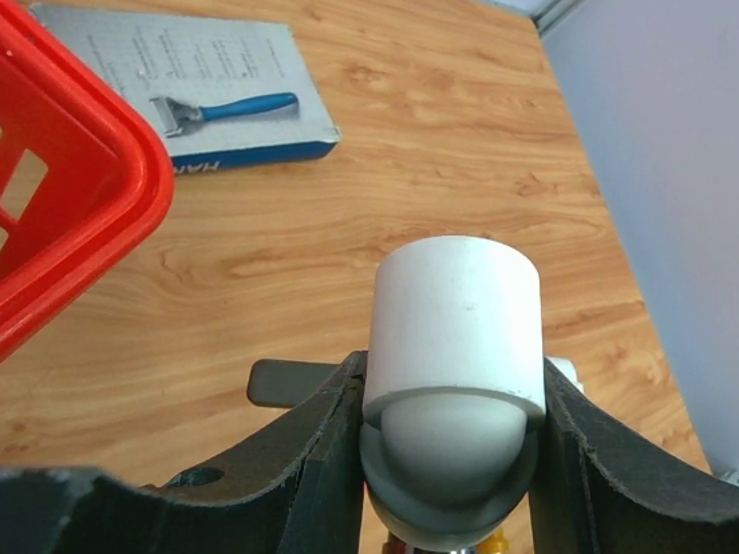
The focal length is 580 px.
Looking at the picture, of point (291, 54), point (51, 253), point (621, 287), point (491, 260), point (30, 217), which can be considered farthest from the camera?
point (621, 287)

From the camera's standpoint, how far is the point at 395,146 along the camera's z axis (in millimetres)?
582

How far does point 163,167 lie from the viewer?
0.17 m

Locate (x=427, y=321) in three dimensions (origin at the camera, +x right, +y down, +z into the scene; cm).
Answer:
(1.1, 0.8, 10.4)

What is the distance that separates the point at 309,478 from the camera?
0.08m

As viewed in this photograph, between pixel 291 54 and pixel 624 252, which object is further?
pixel 624 252

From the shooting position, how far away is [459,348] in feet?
0.33

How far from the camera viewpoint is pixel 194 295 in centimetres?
41.9

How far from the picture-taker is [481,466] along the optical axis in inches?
3.97

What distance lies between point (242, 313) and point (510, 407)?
1.148 feet

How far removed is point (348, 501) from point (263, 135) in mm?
400

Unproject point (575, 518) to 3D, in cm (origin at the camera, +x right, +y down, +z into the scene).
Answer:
(2.8, 3.3, 7.6)

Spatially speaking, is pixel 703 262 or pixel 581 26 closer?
pixel 703 262

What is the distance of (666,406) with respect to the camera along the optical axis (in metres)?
0.68

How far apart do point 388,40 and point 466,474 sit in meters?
0.61

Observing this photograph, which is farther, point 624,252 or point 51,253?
point 624,252

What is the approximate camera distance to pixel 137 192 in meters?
0.16

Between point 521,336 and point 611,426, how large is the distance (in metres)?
0.02

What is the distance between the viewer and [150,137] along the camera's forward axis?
171 millimetres

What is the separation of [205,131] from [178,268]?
9.9 cm

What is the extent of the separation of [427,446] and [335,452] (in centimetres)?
2.2

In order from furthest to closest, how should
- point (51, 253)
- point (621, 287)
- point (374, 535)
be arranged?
point (621, 287) > point (374, 535) > point (51, 253)

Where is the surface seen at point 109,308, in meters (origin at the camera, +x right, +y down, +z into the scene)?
(-0.160, 0.020, 0.387)
